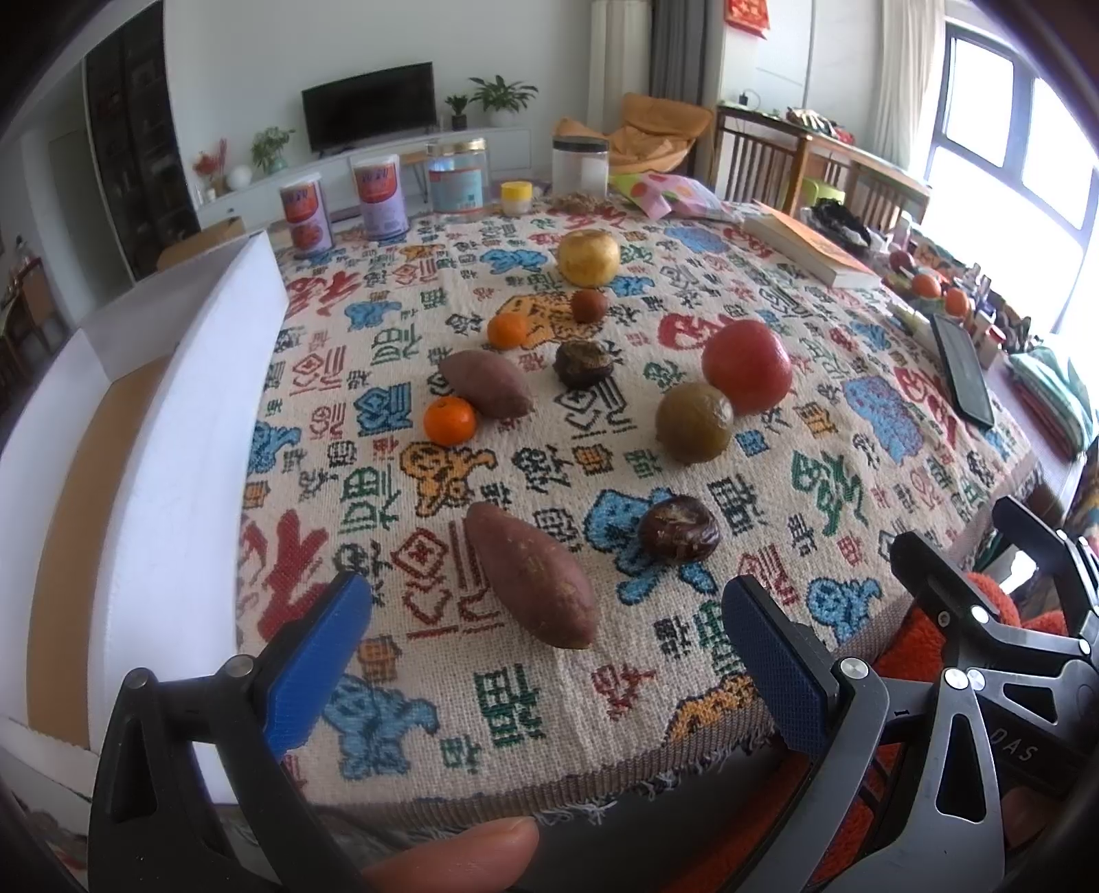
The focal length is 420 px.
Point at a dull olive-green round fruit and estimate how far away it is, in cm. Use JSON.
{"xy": [692, 413], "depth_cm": 23.1}
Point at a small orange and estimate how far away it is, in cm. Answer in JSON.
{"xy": [448, 420], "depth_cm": 25.5}
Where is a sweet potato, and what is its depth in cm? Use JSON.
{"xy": [536, 578], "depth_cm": 17.3}
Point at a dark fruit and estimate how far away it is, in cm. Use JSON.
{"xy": [677, 532], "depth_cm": 19.8}
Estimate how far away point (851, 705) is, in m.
0.052
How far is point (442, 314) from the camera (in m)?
0.372
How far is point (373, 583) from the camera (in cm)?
20.7
